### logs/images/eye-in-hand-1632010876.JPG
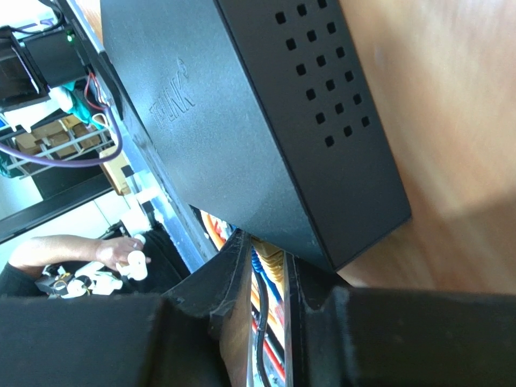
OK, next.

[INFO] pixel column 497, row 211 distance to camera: 6.1 cm
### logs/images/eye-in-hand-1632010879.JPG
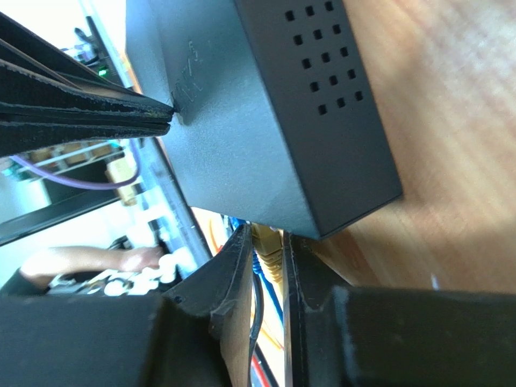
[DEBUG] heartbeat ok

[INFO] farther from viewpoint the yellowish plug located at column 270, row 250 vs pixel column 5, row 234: Pixel column 5, row 234
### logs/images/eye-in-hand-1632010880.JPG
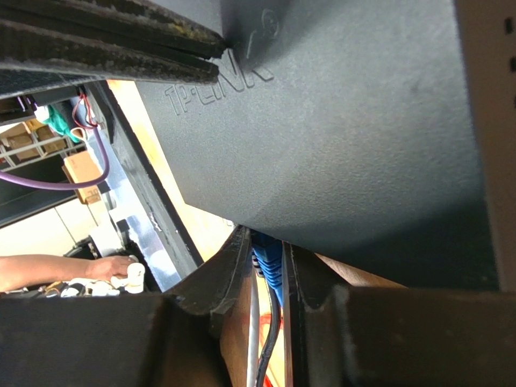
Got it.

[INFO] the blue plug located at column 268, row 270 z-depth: 13.6 cm
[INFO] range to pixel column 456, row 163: 4.6 cm
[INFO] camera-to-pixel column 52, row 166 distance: 448.3 cm
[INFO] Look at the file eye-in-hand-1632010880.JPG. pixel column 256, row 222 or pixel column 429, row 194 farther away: Pixel column 256, row 222
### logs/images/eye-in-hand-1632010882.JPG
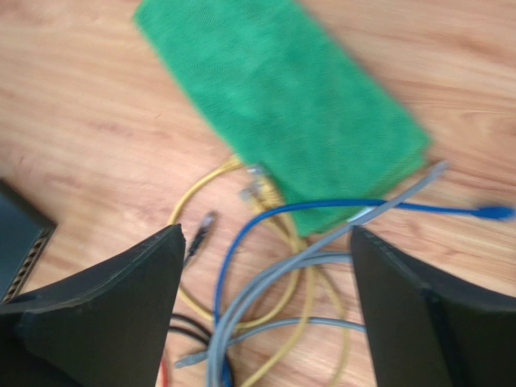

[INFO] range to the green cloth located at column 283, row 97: 33.6 cm
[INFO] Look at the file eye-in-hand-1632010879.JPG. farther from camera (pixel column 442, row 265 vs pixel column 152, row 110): Pixel column 152, row 110
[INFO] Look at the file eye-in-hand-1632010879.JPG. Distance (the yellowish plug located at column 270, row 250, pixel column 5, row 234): 464.2 cm
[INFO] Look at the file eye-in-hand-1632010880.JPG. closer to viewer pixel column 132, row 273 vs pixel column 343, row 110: Pixel column 343, row 110
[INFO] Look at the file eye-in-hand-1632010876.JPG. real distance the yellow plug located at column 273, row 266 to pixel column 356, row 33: 9.1 cm
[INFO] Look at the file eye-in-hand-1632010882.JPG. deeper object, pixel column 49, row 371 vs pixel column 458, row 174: Pixel column 458, row 174
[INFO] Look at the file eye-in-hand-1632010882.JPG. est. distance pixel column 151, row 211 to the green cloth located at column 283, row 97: 19.3 cm
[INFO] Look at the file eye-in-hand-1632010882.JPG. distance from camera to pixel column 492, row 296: 7.1 cm
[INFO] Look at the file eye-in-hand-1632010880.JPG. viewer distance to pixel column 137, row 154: 39.0 cm
